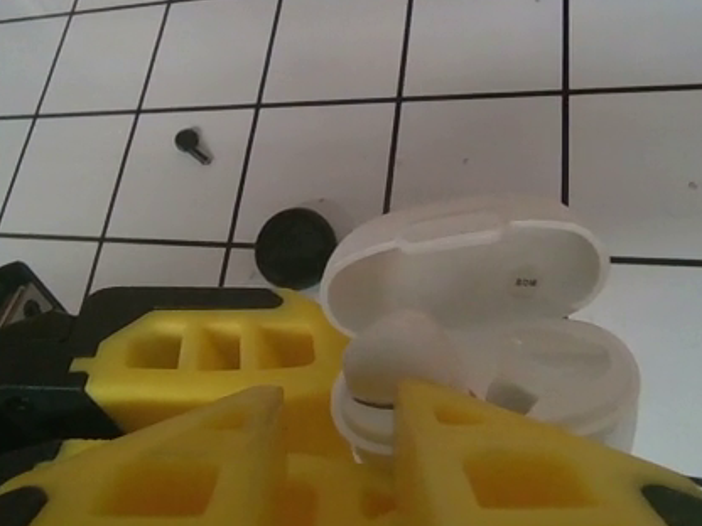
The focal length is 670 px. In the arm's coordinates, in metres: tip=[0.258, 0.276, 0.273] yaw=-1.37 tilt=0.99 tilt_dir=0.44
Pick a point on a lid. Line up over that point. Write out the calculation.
Lid: pixel (503, 258)
Spot straight below the gripper: (346, 422)
Error right in the image ≈ 0.025 m
Error up in the image ≈ 0.022 m
Image right, in the arm's axes = (cos(yaw), sin(yaw)) = (cos(-1.37), sin(-1.37)) = (0.199, -0.980)
Image up, in the arm's axes = (-sin(yaw), cos(yaw)) = (0.980, 0.199)
Move = error right × image right + error up × image up = 0.025 × (0.199, -0.980) + 0.022 × (0.980, 0.199) = (0.027, -0.020) m
New position = tip + move = (0.258, 0.276) + (0.027, -0.020) = (0.285, 0.256) m
Length of the move = √(0.027² + (-0.020)²) = 0.034 m
Lined up before the move (within 0.02 m)? 0.034 ≥ 0.02, so no
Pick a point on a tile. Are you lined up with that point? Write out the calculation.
Tile: pixel (669, 167)
Spot straight below the gripper: (346, 422)
Error right in the image ≈ 0.093 m
Error up in the image ≈ 0.151 m
Image right, in the arm's axes = (cos(yaw), sin(yaw)) = (cos(-1.37), sin(-1.37)) = (0.199, -0.980)
Image up, in the arm's axes = (-sin(yaw), cos(yaw)) = (0.980, 0.199)
Move = error right × image right + error up × image up = 0.093 × (0.199, -0.980) + 0.151 × (0.980, 0.199) = (0.166, -0.061) m
New position = tip + move = (0.258, 0.276) + (0.166, -0.061) = (0.424, 0.215) m
Length of the move = √(0.166² + (-0.061)²) = 0.177 m
Lined up (within 0.02 m)? 0.177 ≥ 0.02, so no
